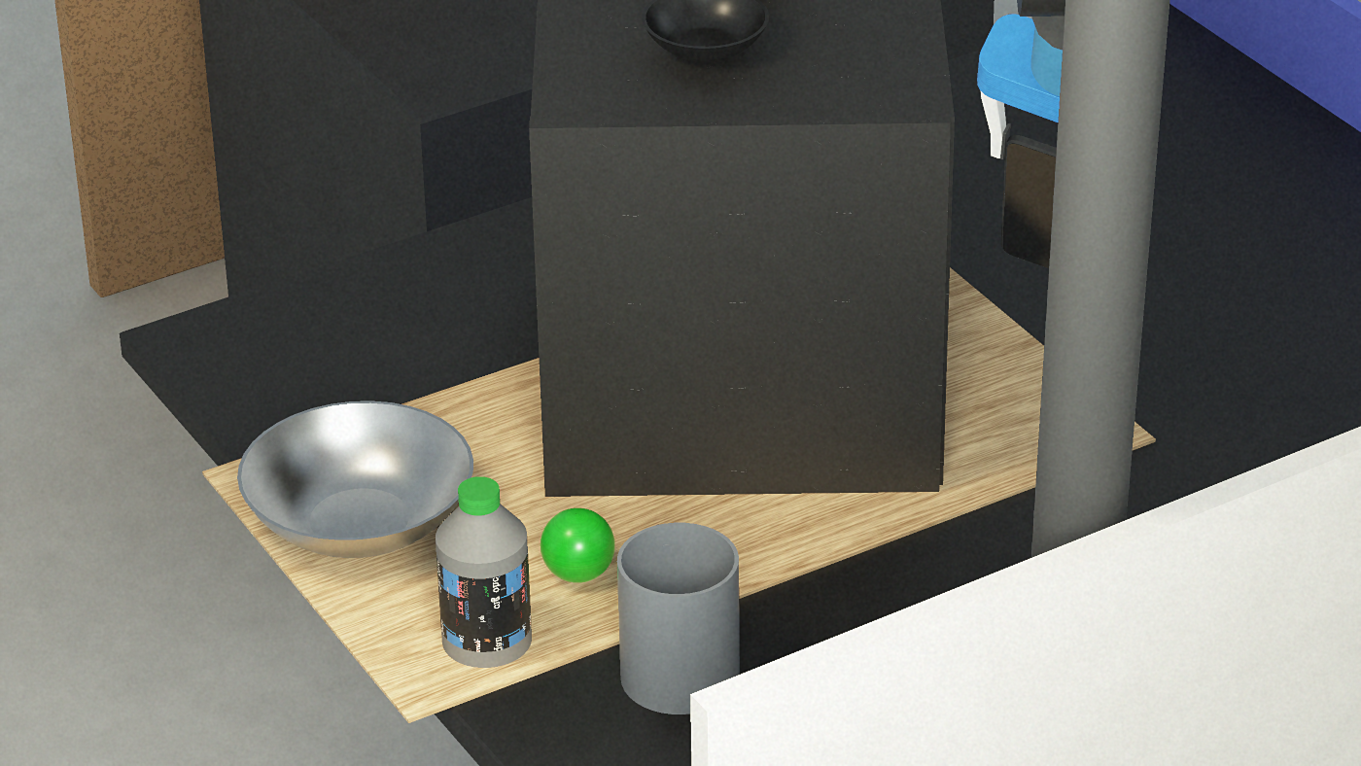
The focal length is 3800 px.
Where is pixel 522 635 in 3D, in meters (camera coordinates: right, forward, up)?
(-0.116, 2.801, -0.186)

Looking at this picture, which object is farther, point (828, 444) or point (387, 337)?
point (387, 337)

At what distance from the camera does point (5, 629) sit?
4210 mm

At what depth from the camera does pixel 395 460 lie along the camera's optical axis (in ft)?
9.80

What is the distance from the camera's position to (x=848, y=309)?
9.424 feet

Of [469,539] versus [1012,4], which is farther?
[1012,4]

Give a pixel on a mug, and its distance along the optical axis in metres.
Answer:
(677, 614), 2.705 metres

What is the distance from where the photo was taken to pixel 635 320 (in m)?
2.88

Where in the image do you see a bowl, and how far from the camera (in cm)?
[355,476], 298.7 cm

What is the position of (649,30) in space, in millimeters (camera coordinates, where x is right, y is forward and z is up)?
(-23, 2846, 264)

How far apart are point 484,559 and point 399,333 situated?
46.5 cm

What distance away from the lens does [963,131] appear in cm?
342.2

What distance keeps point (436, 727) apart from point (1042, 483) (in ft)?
5.42

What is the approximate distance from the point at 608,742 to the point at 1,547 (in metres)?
1.76

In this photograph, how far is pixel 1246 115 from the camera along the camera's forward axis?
343.8 cm

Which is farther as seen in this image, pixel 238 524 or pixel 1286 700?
pixel 238 524

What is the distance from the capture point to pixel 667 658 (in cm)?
272.8

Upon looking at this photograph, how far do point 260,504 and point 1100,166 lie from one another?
0.87 m

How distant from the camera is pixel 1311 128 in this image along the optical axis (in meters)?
3.42
